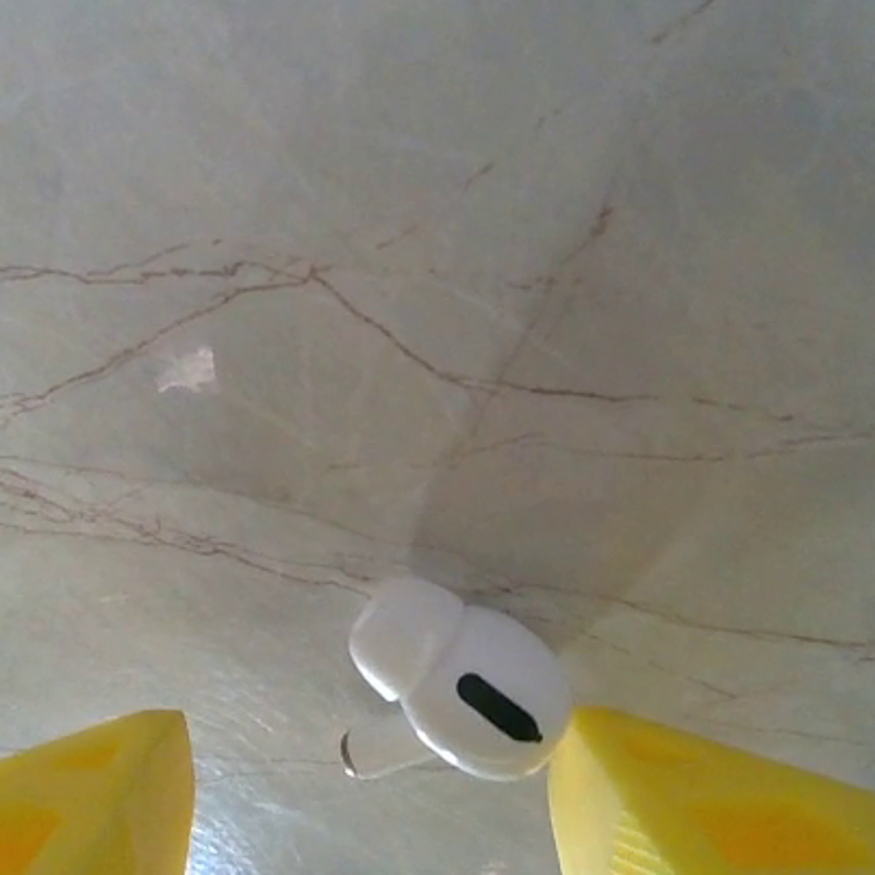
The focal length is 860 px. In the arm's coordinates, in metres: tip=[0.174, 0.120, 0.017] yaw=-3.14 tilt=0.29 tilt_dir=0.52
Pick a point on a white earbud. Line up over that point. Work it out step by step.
White earbud: at (483, 689)
Spot straight below the gripper: (380, 708)
Offset right in the image ≈ 0.011 m
Offset up in the image ≈ 0.009 m
Image right, in the arm's axes = (cos(yaw), sin(yaw)) = (cos(-3.14), sin(-3.14)) = (-1.000, -0.002)
Image up, in the arm's axes = (-sin(yaw), cos(yaw)) = (0.002, -1.000)
Move = offset right * image right + offset up * image up = 0.011 * (-1.000, -0.002) + 0.009 * (0.002, -1.000) = (-0.011, -0.009) m
New position = tip + move = (0.174, 0.120) + (-0.011, -0.009) = (0.163, 0.111) m
Distance to move = sqrt((-0.011)^2 + (-0.009)^2) = 0.014 m
Lined up before the move (within 0.02 m)? 0.014 < 0.02, so yes
